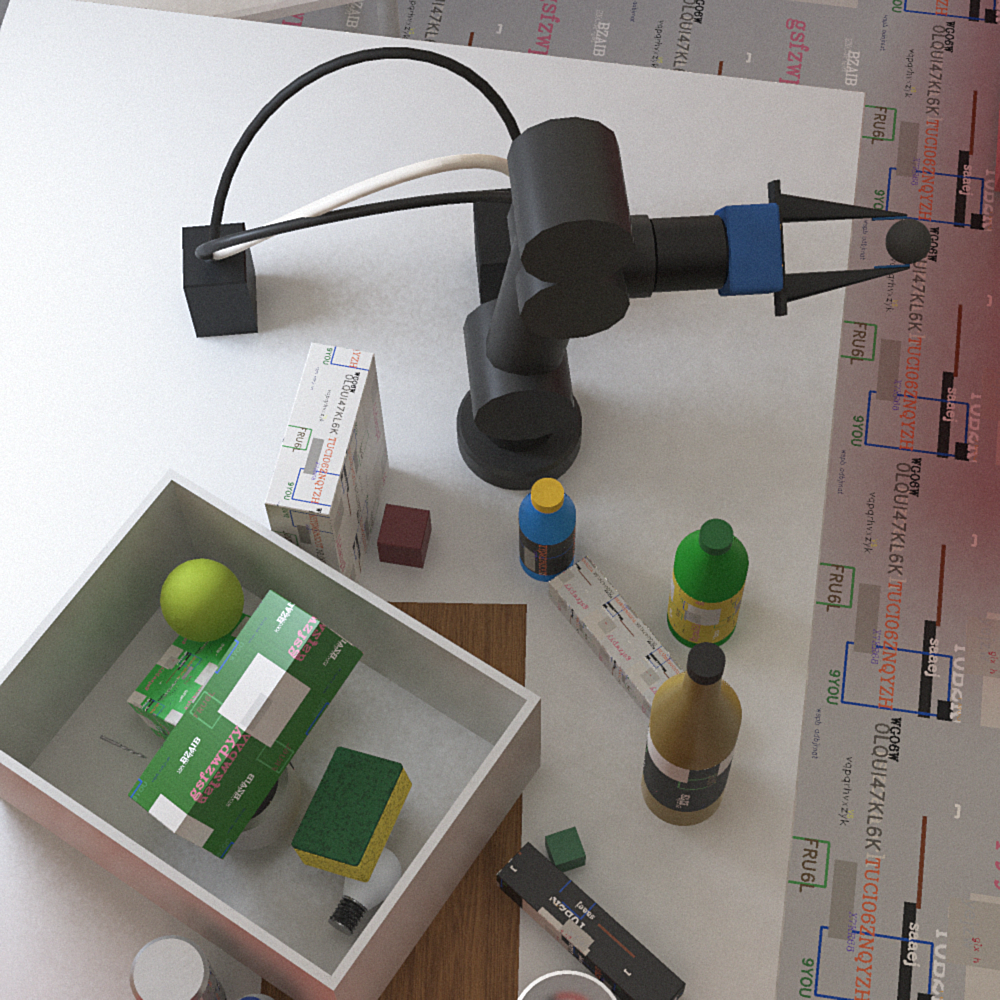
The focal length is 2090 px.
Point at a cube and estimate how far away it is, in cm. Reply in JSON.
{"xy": [565, 849], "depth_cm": 185.9}
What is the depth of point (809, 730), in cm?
272.0
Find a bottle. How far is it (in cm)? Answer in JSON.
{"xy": [546, 530], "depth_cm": 191.9}
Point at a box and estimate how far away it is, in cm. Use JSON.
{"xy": [331, 460], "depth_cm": 182.6}
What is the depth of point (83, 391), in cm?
211.4
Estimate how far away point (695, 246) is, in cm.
178.7
